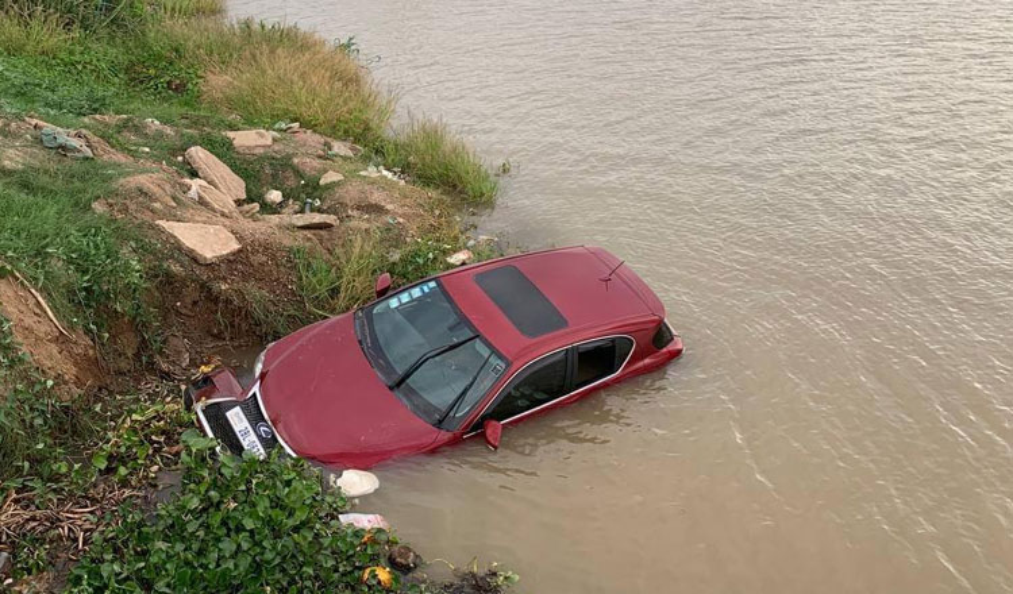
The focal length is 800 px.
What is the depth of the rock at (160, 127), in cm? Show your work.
Edges: (144, 124), (174, 130)
True span ≈ 38.5 cm
Span in pixels = sqrt((174 - 144)^2 + (130 - 124)^2) = 31 px
Depth = focal length * true span / span in pixels = 800 * 38.5 / 31 = 993.5 cm
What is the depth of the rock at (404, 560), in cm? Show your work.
Edges: (387, 559), (422, 559)
True span ≈ 23.5 cm
Span in pixels = 422 - 387 = 35 px
Depth = focal length * true span / span in pixels = 800 * 23.5 / 35 = 537.1 cm
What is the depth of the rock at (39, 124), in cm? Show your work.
Edges: (25, 120), (56, 127)
True span ≈ 35.5 cm
Span in pixels = sqrt((56 - 25)^2 + (127 - 120)^2) = 32 px
Depth = focal length * true span / span in pixels = 800 * 35.5 / 32 = 887.5 cm
